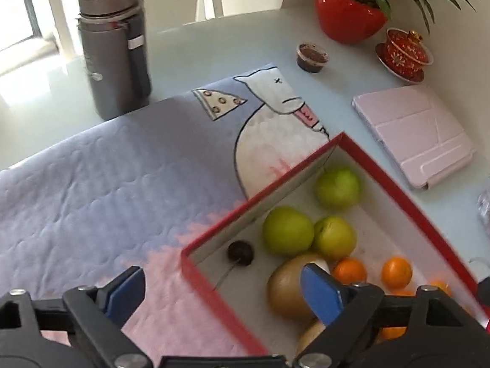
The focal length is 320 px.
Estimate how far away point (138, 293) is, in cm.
12.4
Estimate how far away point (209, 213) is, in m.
0.325
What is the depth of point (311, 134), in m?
0.384
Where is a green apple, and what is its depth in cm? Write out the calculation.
Location: (288, 233)
Endpoints: (262, 228), (314, 234)
Size in the image = √((314 - 262)² + (234 - 228)²) = 52 px
Real size ≈ 4.9 cm
Distance = focal length × real size / size in the image = 320 × 4.9 / 52 = 30.2 cm
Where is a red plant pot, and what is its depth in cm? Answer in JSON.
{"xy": [346, 21], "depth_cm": 49.6}
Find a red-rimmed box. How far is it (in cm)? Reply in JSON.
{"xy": [389, 222], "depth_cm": 32.5}
